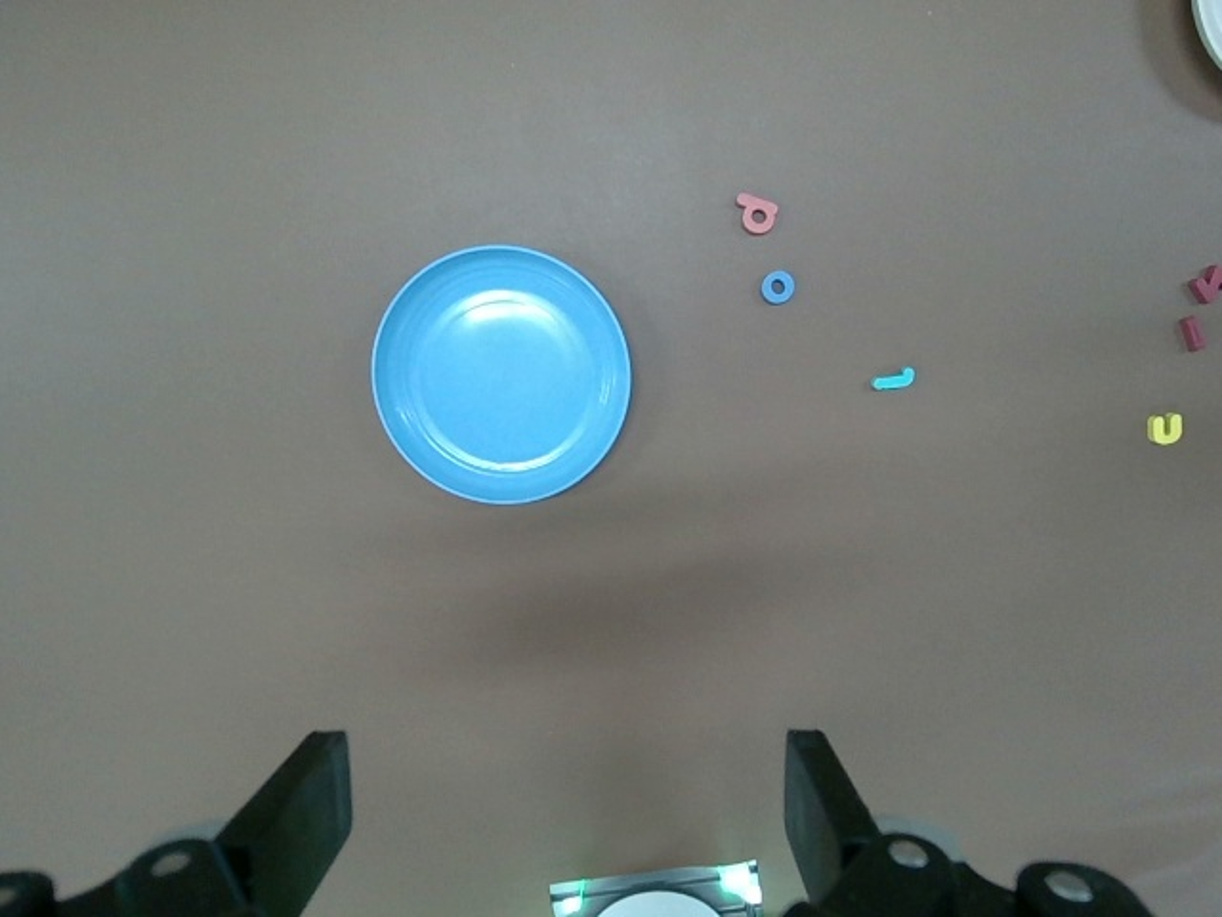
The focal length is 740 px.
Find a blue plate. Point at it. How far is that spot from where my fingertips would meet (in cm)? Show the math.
Where the fingertips would meet: pixel (570, 746), depth ≈ 16.4 cm
Blue plate: pixel (503, 371), depth ≈ 58.1 cm
Forward = object depth - fingertip depth = 58.1 - 16.4 = 41.7 cm
Right of the fingertips ≈ -7.9 cm
Down from the fingertips ≈ -13.7 cm
Distance = √(forward² + right² + down²) = √(41.7² + (-7.9)² + (-13.7)²) = 44.6 cm
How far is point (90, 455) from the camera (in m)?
0.597
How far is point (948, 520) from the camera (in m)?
0.617
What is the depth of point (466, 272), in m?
0.563
